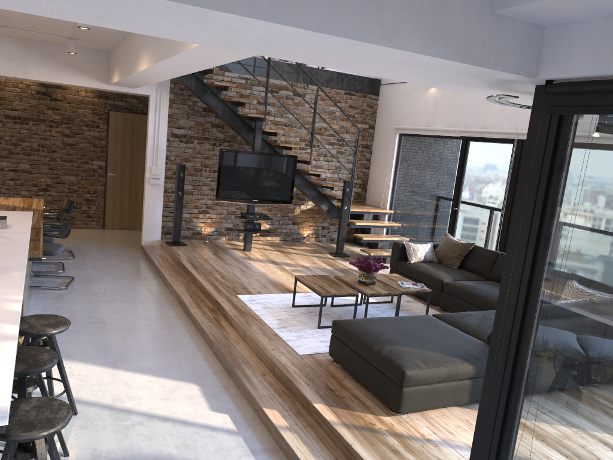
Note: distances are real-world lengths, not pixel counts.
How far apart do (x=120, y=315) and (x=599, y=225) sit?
4651 mm

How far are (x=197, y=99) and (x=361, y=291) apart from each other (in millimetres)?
4461

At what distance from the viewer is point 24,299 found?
3.77m

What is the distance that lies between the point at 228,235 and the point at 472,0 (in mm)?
7273

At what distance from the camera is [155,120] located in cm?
788

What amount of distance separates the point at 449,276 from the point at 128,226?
6104 millimetres

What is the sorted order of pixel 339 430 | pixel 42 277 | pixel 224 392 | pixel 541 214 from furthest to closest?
pixel 42 277, pixel 224 392, pixel 339 430, pixel 541 214

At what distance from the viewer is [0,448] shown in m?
3.09

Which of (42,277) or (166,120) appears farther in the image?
(166,120)

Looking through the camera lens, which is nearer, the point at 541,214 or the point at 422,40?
the point at 422,40

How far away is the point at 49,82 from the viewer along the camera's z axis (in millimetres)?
7449

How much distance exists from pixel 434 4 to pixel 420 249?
5.25 m

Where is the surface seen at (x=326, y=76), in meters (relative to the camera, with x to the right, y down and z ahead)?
(0.34, -2.71, 8.94)

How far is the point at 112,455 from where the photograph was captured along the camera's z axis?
314cm

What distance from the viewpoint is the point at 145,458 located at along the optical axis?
3.14 meters

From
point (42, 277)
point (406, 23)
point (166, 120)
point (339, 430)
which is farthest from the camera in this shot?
point (166, 120)

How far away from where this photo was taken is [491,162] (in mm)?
7163

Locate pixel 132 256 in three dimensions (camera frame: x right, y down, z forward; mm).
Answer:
(-2584, 266, 7888)

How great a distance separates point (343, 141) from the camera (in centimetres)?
824

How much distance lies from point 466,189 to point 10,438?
21.7ft

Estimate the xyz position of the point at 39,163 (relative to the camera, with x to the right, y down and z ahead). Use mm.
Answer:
(-4479, -1258, 8914)

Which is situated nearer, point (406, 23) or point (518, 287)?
point (406, 23)

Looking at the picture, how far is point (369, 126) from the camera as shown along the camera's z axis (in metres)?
9.50
